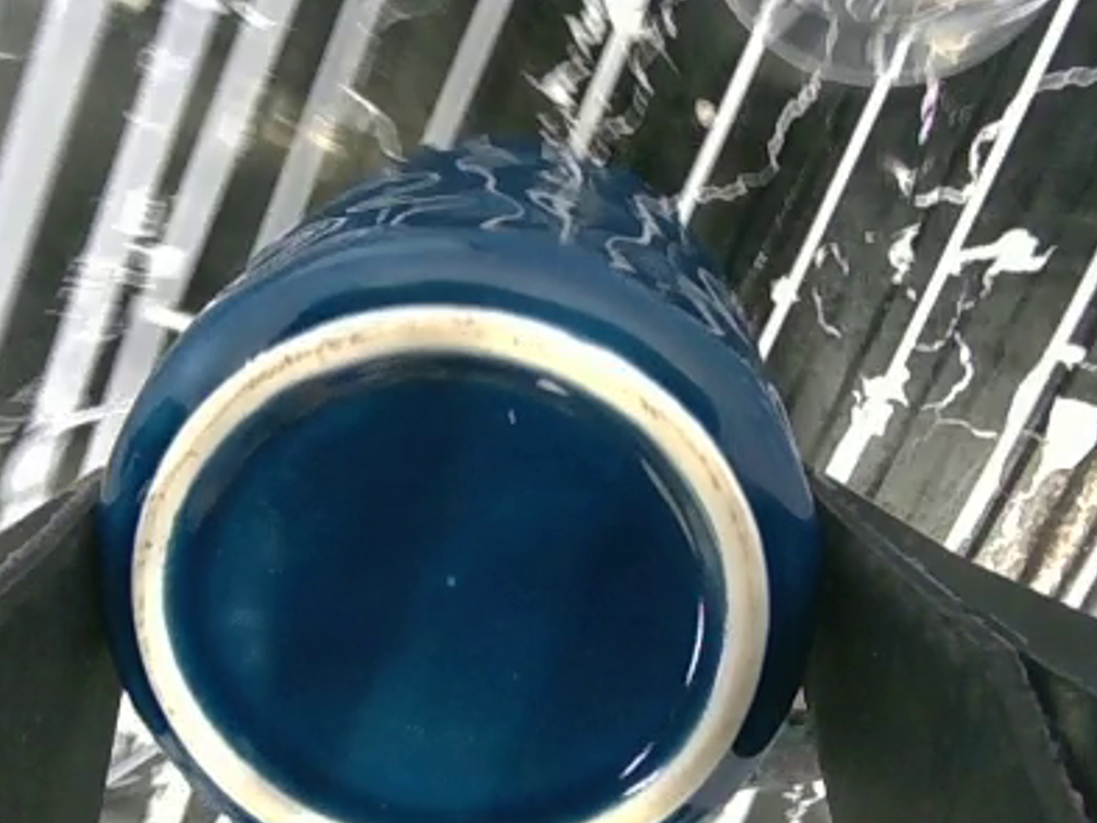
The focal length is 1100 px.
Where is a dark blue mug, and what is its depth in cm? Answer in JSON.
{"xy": [459, 520], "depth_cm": 11.6}
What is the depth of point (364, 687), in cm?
12.2
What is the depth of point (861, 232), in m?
0.274
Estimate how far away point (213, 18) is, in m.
0.288
